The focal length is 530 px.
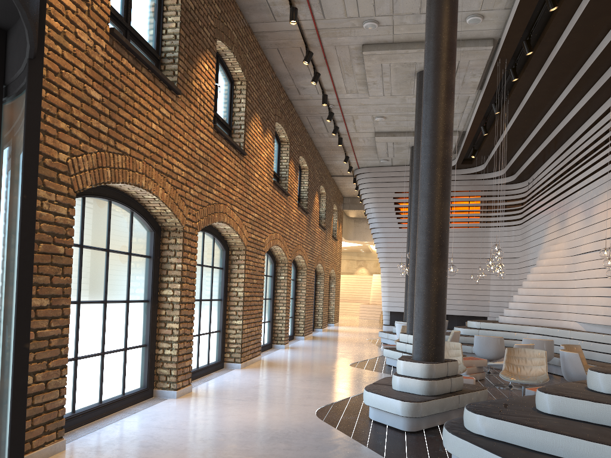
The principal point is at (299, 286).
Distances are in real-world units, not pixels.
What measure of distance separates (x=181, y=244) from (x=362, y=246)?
29.1m

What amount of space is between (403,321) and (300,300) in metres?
3.18

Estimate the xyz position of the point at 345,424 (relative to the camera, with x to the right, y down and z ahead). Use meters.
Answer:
(0.52, 1.55, 5.87)

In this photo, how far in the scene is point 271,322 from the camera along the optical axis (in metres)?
13.3

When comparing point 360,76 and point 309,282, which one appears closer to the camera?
point 360,76

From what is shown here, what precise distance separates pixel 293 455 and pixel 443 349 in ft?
8.00

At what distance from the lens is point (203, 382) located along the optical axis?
320 inches

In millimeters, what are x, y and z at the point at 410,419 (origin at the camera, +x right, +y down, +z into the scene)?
(1190, 1428, 5618)

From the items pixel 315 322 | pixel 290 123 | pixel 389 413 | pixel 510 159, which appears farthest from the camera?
pixel 315 322

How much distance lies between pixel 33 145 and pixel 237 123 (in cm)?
732

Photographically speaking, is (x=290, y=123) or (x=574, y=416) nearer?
(x=574, y=416)

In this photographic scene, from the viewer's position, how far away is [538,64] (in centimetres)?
992

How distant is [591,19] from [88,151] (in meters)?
7.65

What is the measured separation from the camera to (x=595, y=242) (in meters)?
10.3

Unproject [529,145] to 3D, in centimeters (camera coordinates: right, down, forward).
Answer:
(608, -371, 1391)

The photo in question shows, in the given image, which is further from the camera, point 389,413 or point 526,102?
point 526,102

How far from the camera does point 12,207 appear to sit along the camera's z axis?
8.69 ft

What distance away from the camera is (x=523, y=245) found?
53.8ft

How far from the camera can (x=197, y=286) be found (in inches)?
332

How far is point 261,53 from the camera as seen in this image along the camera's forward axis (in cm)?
1018

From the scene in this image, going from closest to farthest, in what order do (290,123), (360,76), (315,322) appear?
(360,76) → (290,123) → (315,322)

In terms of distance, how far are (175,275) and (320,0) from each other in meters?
5.09

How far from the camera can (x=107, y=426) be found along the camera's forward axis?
17.6 feet
